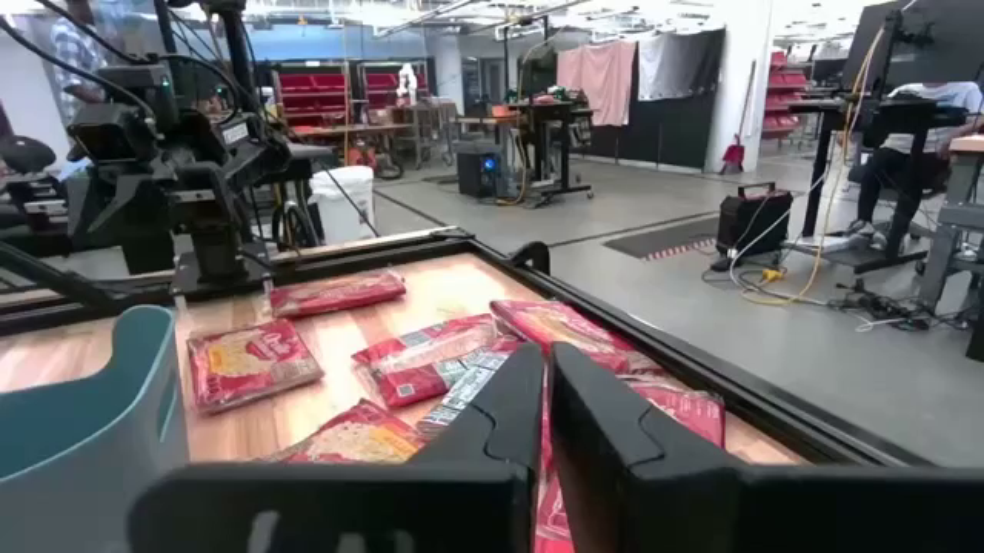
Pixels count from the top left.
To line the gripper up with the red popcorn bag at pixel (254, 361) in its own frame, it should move 24.4cm left and 18.5cm down.
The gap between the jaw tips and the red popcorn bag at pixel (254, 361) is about 44.6cm.
